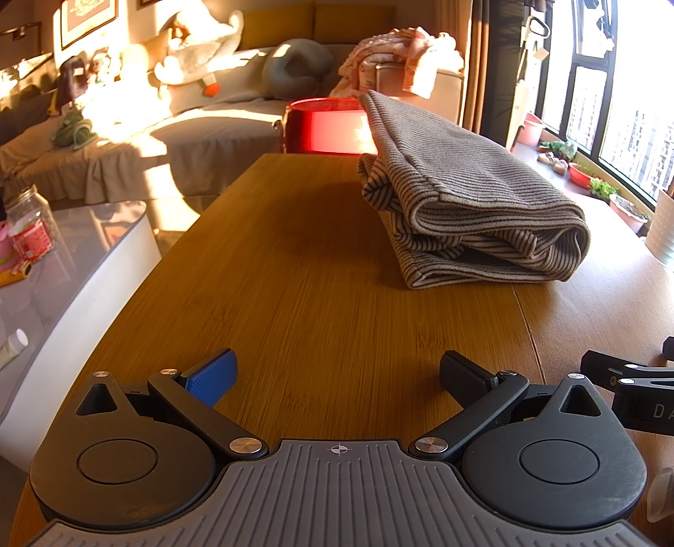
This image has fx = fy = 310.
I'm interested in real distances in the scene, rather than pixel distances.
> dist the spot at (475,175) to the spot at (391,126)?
8.3 cm.
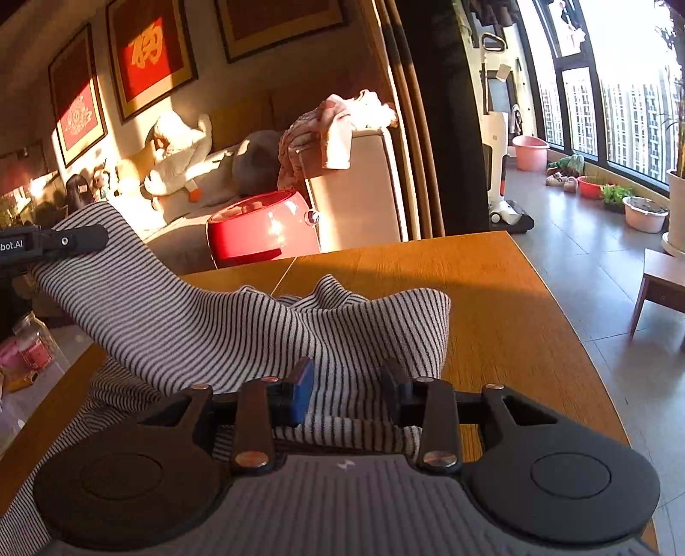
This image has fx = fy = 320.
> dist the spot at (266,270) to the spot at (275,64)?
153.6 cm.
